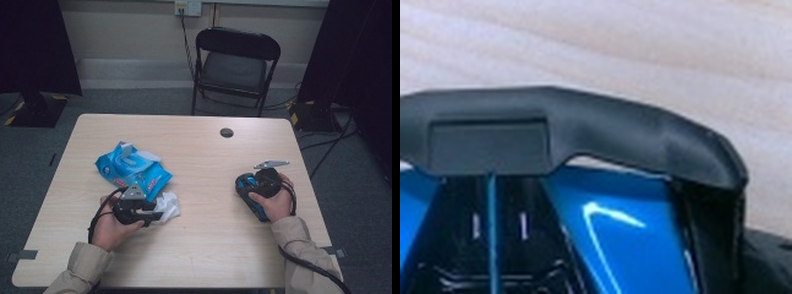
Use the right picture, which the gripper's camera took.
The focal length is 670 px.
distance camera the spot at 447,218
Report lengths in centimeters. About 7.4 cm
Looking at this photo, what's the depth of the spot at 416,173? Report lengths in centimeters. About 7.5 cm
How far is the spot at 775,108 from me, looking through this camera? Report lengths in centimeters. About 14.6 cm
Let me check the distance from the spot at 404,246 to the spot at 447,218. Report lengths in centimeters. About 0.6 cm
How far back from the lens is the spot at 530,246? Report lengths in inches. About 3.0 in
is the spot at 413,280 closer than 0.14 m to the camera Yep
